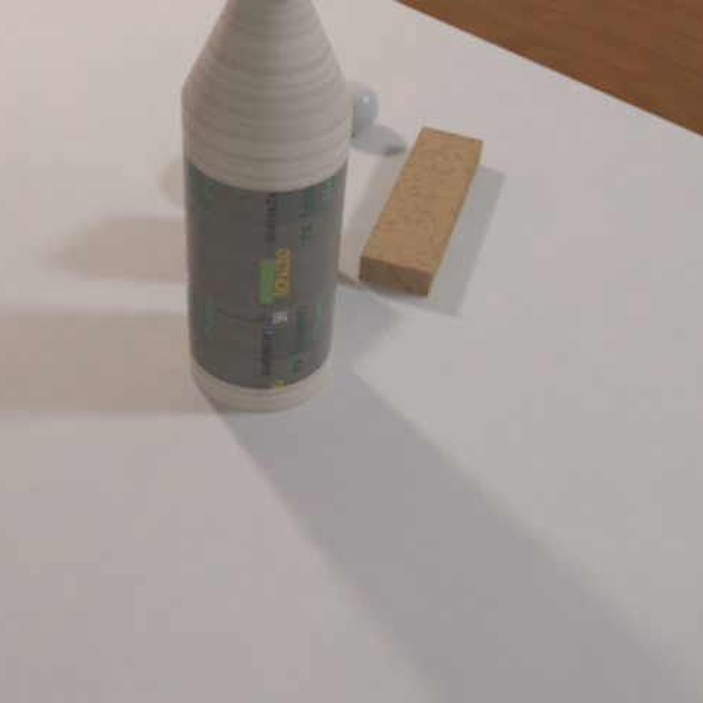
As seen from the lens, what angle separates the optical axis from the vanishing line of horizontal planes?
44 deg.
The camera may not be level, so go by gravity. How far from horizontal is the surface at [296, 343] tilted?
90 deg.
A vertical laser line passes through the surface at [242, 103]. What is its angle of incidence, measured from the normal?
65 deg.
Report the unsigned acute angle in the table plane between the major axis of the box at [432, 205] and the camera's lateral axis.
73 deg.
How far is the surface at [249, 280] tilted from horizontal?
90 deg.
